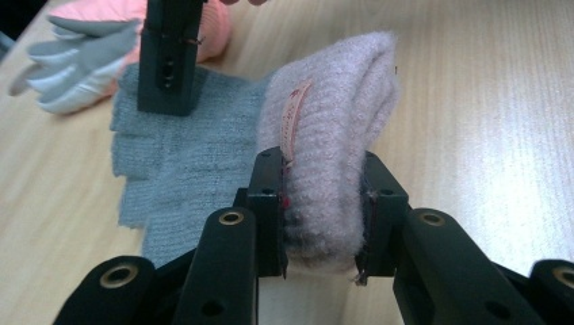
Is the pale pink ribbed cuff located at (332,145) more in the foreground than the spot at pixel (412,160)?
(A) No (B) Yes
B
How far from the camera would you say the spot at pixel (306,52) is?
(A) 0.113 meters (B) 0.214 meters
B
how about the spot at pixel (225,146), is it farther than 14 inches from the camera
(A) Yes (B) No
B
